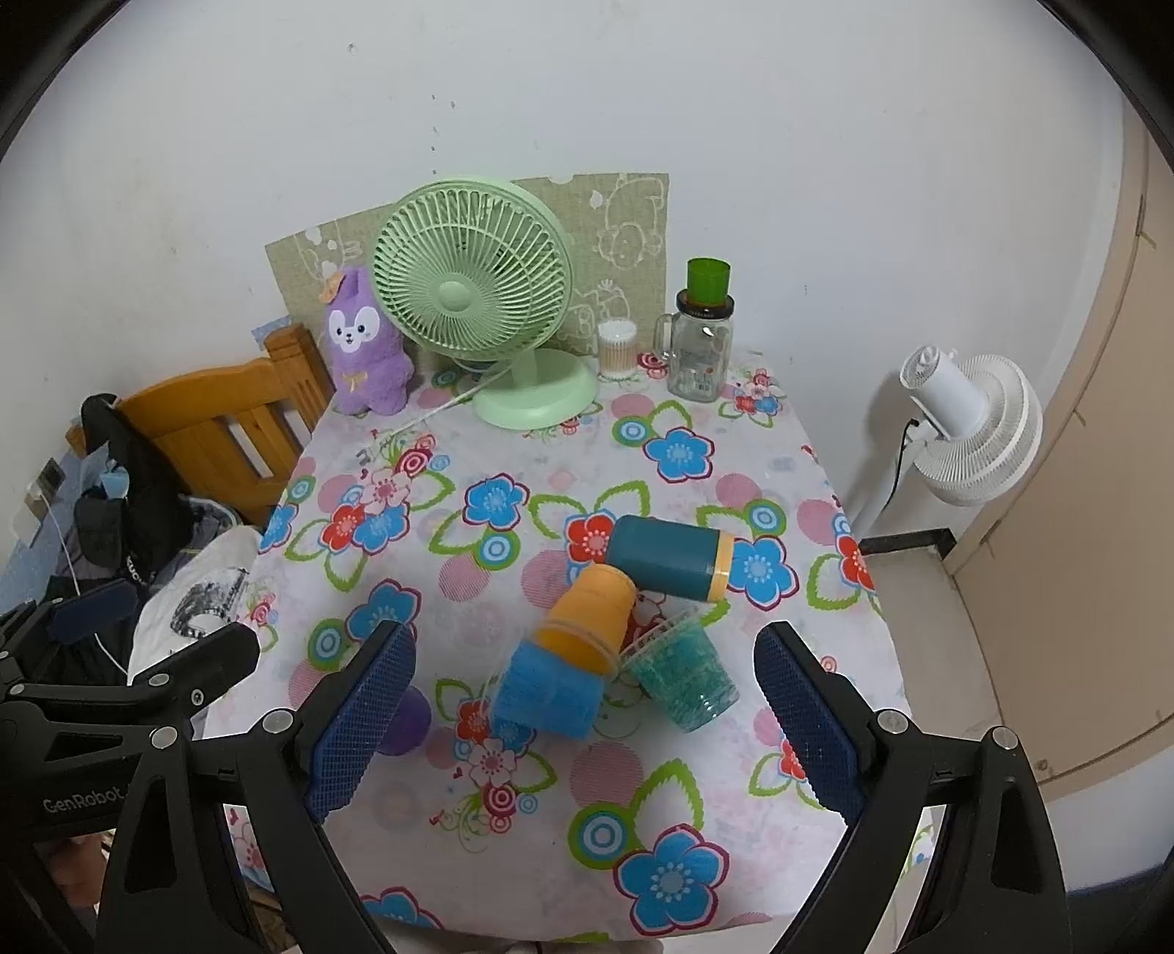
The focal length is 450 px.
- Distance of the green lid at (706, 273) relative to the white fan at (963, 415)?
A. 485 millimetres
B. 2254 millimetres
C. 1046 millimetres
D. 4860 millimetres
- A
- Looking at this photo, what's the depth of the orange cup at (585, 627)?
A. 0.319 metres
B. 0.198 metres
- A
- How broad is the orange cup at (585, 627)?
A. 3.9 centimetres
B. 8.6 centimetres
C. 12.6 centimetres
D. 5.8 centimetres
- D
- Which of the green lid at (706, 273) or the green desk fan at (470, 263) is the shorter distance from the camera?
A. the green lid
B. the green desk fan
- B
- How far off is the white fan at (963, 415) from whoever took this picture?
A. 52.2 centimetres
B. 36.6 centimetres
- A
